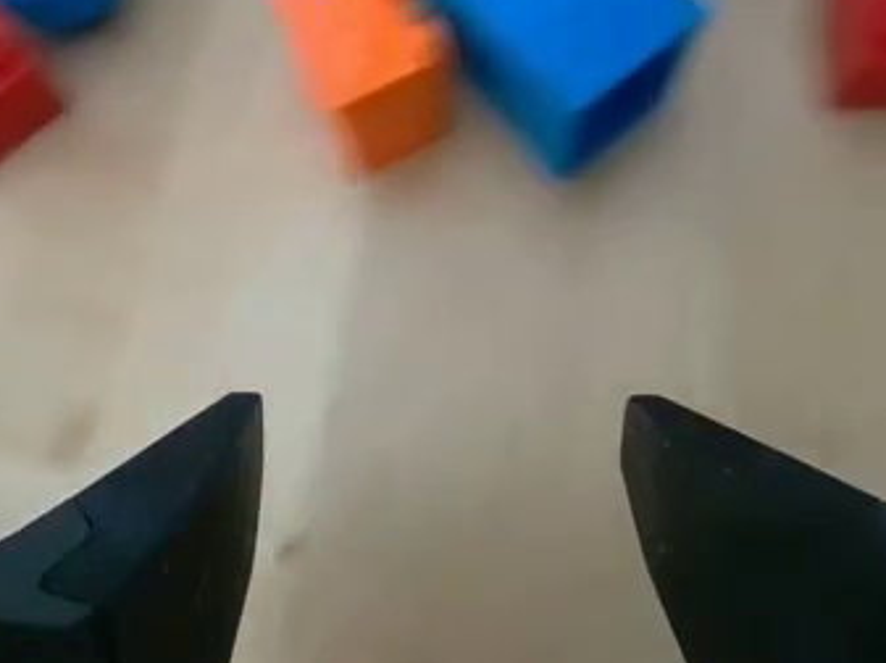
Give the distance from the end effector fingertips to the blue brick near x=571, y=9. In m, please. 0.087 m
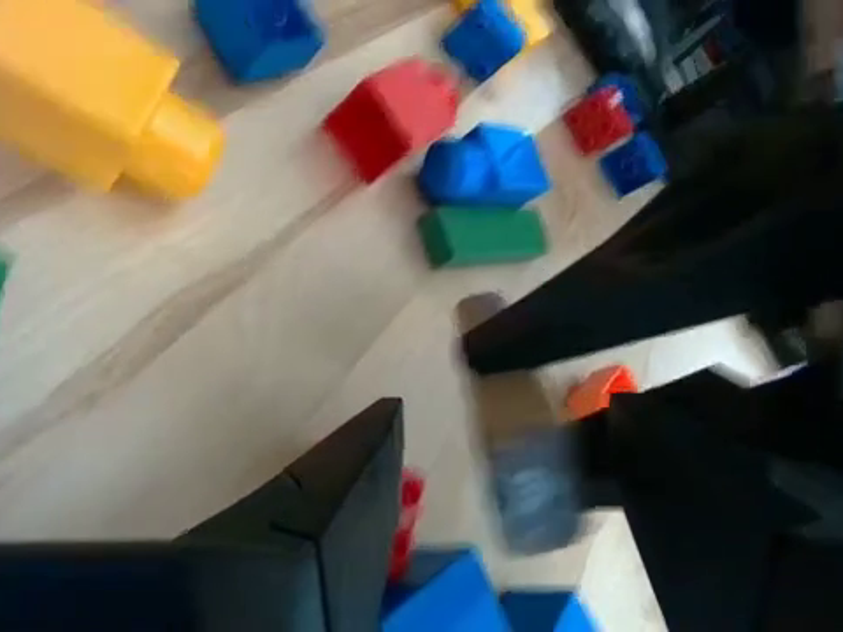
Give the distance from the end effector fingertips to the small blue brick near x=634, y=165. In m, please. 0.321 m
